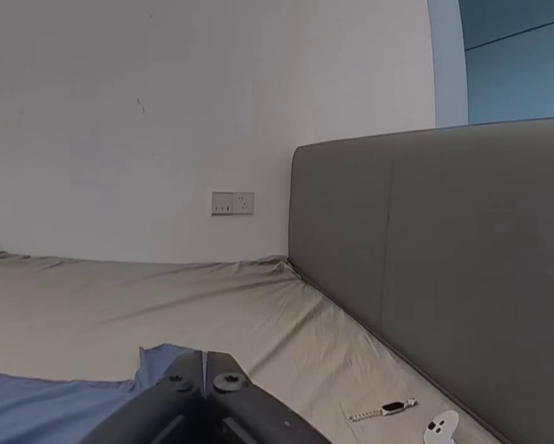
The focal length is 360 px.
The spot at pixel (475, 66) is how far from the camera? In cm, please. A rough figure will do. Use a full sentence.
In camera coordinates, the spot at pixel (475, 66) has a depth of 524 centimeters.
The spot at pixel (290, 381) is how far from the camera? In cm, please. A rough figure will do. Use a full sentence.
In camera coordinates, the spot at pixel (290, 381) has a depth of 67 centimeters.
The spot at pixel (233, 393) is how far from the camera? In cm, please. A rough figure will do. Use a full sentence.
In camera coordinates, the spot at pixel (233, 393) has a depth of 8 centimeters.
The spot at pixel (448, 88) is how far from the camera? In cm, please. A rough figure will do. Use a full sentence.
In camera coordinates, the spot at pixel (448, 88) has a depth of 75 centimeters.
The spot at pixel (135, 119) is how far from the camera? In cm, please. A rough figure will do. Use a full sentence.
In camera coordinates, the spot at pixel (135, 119) has a depth of 132 centimeters.
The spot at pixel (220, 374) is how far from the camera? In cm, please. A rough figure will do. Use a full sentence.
In camera coordinates, the spot at pixel (220, 374) has a depth of 9 centimeters.
